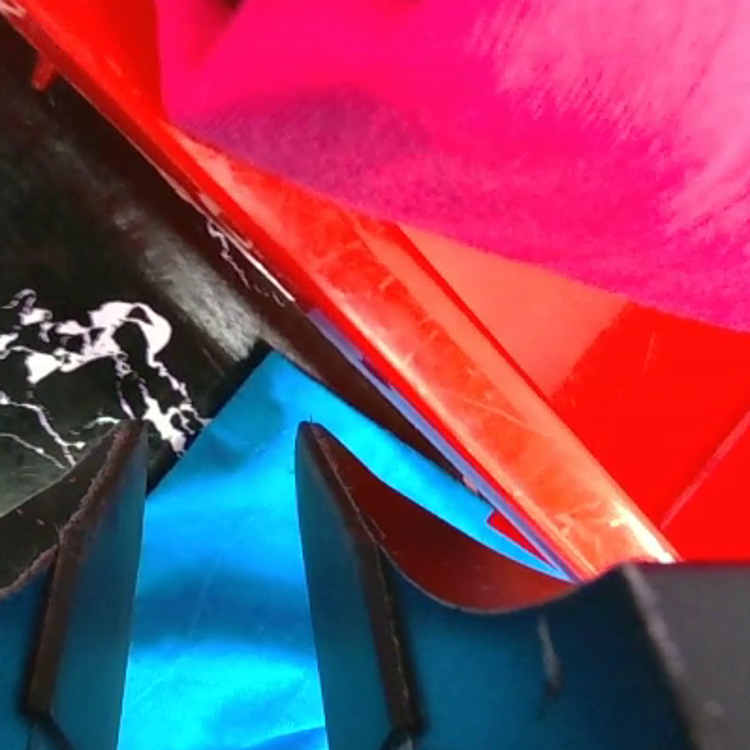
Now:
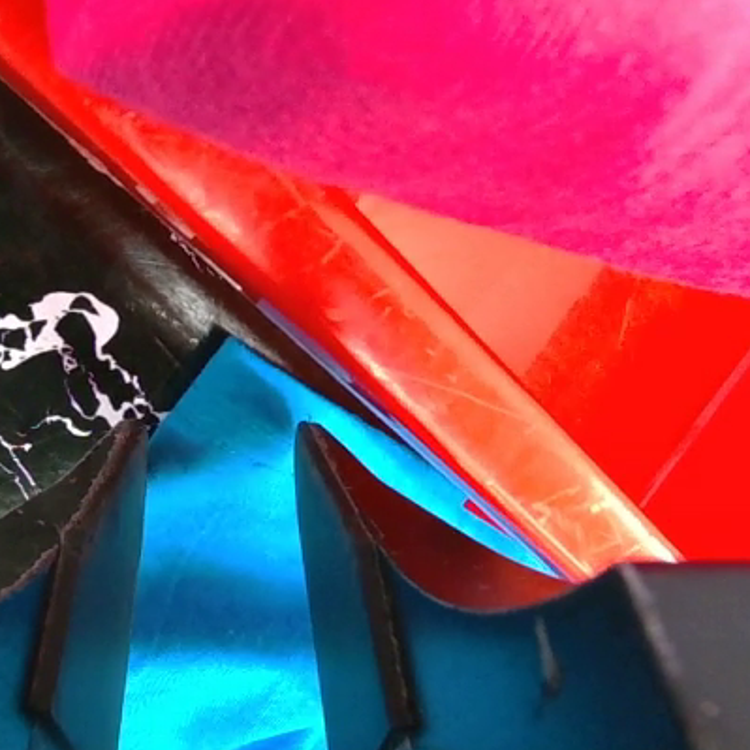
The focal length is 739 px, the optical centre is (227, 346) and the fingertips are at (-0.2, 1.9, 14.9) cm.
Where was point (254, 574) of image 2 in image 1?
[283, 575]
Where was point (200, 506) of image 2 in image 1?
[235, 510]
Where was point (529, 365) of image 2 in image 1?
[558, 386]
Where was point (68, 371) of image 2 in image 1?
[122, 376]
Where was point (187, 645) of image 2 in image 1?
[219, 639]
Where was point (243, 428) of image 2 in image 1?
[282, 437]
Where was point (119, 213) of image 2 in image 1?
[176, 230]
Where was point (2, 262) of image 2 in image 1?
[67, 272]
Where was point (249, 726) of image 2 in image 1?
[273, 721]
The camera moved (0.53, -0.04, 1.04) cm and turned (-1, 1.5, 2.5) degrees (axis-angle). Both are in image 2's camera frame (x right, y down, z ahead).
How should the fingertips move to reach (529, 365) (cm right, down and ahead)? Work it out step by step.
Match in image 1: (558, 386)
Lens distortion: small
Without the rotation = (558, 386) rotated by (1, -1.5, -2.5) degrees = (536, 359)
Parallax in x = 536 - 529 = 7 px, too small to triangulate
Depth by eye ≈ 18.5 cm
Right of the camera = (x - centre x) * depth / focal length = (529 - 227) * 18.5 / 739 = 7.6 cm
Down from the camera = (y - centre y) * depth / focal length = (365 - 346) * 18.5 / 739 = 0.5 cm
From the fingertips = (right, down, depth) - fingertips = (7.6, 0.5, 18.5) - (-0.2, 1.9, 14.9) = (7.8, -1.4, 3.6) cm
Between the fingers? no
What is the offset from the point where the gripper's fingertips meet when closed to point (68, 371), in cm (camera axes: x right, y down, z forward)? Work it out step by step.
Match in image 1: (122, 376)
Lens distortion: small
Without the rotation = (122, 376) rotated by (1, -1.5, -2.5) degrees = (103, 368)
Parallax in x = 103 - 68 = 35 px
Pixels from centre = 103 - 227 = -124 px
Depth = (focal length * move right - pixels from centre * move ahead) / parallax = (739 * 0.53 - (-124) * 1.04) / 35 = (391.67 - (-128.96)) / 35 = 520.63 / 35 = 14.9 cm
Right of the camera = (x - centre x) * depth / focal length = (68 - 227) * 14.9 / 739 = -3.2 cm
Down from the camera = (y - centre y) * depth / focal length = (371 - 346) * 14.9 / 739 = 0.5 cm
From the fingertips = (right, down, depth) - fingertips = (-3.2, 0.5, 14.9) - (-0.2, 1.9, 14.9) = (-3.0, -1.4, 0.0) cm
Between the fingers? maybe
